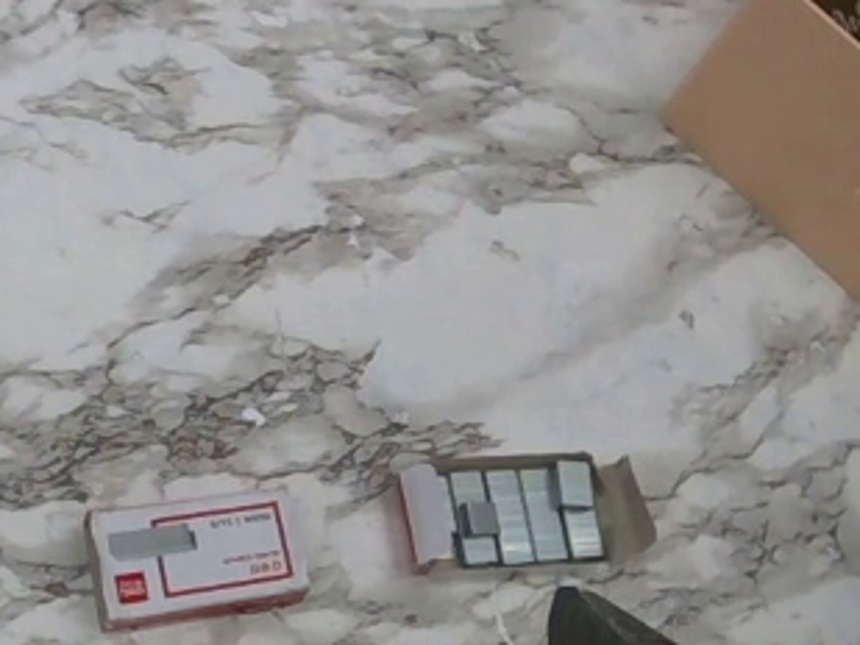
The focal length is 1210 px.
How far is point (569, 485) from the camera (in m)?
0.43
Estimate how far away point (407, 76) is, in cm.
50.0
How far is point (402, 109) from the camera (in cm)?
49.3
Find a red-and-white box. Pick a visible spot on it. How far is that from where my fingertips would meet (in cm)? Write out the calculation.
Where the fingertips would meet: at (211, 617), depth: about 14.9 cm
Red-and-white box: at (196, 560), depth: about 39.1 cm
Forward = object depth - fingertip depth = 39.1 - 14.9 = 24.2 cm
Right of the fingertips: about -1.7 cm
Down from the fingertips: about 1.2 cm
Distance = sqrt(forward^2 + right^2 + down^2) = sqrt(24.2^2 + (-1.7)^2 + 1.2^2) = 24.3 cm
